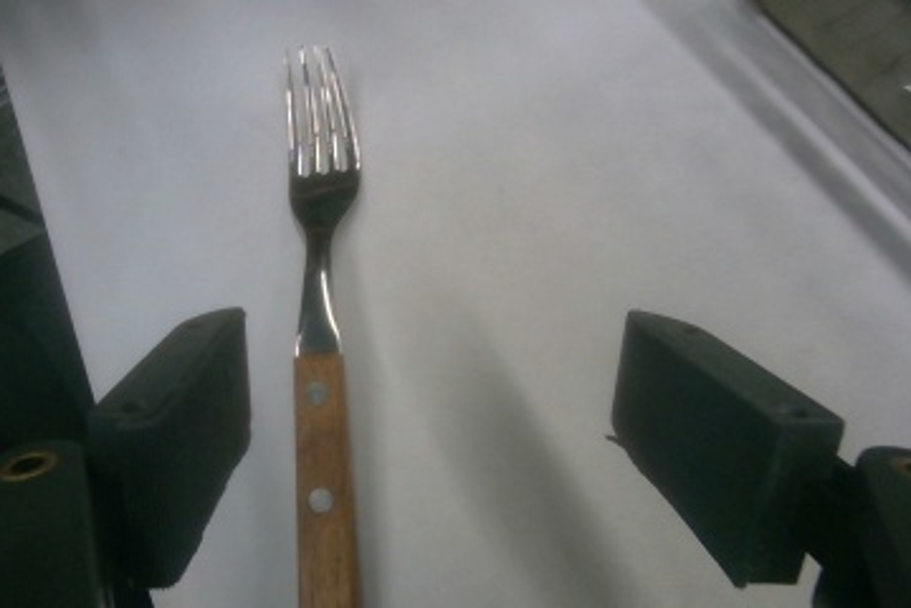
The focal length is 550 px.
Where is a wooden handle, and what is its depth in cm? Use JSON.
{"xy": [327, 556], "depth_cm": 13.4}
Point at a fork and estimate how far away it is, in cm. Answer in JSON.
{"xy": [325, 150], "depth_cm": 18.6}
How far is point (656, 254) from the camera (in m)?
0.156
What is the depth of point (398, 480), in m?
0.151
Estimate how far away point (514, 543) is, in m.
0.141
